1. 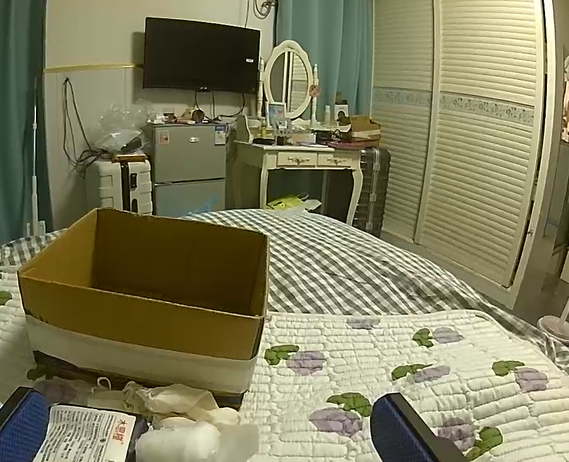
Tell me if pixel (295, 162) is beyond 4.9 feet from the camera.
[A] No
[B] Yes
B

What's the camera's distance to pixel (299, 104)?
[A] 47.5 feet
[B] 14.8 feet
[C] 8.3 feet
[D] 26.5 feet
C

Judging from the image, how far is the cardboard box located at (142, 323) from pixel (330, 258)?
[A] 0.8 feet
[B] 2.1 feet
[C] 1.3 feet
C

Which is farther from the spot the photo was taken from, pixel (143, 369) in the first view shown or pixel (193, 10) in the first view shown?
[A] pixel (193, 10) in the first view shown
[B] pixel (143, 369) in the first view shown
A

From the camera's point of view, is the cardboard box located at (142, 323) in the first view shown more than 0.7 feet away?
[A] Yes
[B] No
A

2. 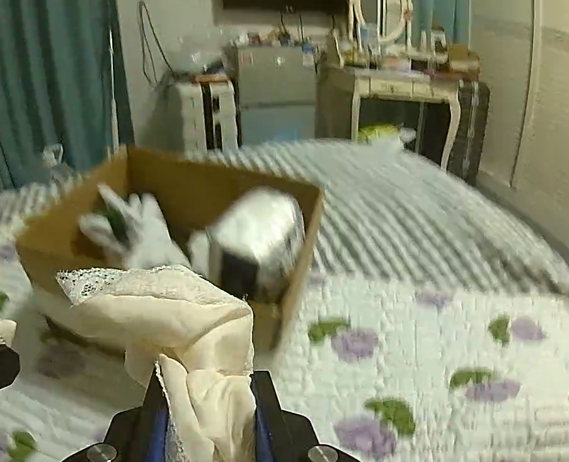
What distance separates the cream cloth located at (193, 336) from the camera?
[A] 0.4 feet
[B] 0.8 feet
A

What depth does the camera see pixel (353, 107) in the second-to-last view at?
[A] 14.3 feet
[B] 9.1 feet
B

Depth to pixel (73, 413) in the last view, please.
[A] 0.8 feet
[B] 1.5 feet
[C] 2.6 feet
A

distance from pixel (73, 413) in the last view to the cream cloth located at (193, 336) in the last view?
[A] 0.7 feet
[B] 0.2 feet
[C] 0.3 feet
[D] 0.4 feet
A

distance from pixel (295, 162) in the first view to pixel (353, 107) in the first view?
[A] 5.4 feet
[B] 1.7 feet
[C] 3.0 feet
C

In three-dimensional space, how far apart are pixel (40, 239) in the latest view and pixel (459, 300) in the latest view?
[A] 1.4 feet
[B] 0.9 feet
A

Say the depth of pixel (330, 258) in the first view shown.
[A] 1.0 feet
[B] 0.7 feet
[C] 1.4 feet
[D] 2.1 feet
D

